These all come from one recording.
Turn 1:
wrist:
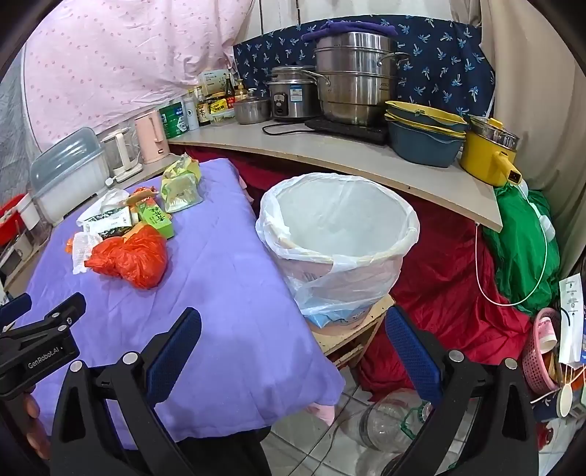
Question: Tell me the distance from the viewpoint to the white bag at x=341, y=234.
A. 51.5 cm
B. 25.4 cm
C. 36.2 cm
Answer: A

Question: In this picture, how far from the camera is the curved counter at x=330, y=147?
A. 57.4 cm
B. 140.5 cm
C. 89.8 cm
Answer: A

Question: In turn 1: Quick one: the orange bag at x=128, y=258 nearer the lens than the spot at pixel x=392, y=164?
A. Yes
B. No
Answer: A

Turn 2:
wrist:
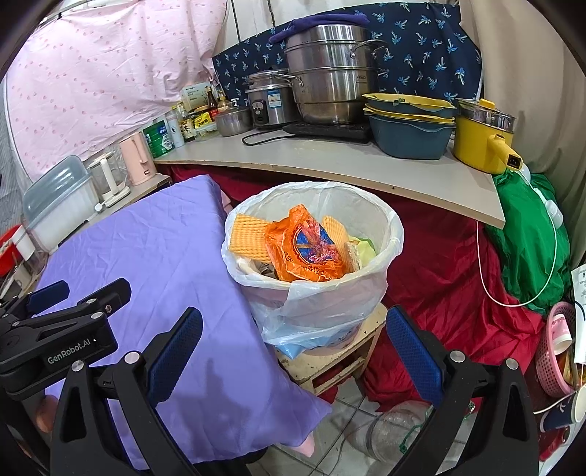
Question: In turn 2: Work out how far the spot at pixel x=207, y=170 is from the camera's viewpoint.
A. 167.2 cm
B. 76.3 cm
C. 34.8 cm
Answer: B

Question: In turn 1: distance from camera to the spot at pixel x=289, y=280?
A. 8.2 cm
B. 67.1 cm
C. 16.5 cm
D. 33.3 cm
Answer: D

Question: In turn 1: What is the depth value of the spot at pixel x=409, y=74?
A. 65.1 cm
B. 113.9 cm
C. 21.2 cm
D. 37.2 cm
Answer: A

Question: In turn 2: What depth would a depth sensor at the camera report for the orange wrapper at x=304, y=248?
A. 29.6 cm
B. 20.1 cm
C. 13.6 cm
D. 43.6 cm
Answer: A

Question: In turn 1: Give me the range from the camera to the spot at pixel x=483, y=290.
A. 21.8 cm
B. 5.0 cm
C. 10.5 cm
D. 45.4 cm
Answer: D

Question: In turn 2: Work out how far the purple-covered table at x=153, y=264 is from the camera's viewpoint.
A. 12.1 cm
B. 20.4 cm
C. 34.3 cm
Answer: C

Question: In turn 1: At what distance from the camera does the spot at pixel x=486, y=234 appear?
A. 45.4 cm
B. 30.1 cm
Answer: A

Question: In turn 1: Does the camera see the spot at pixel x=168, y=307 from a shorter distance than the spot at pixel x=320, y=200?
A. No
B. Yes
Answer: B

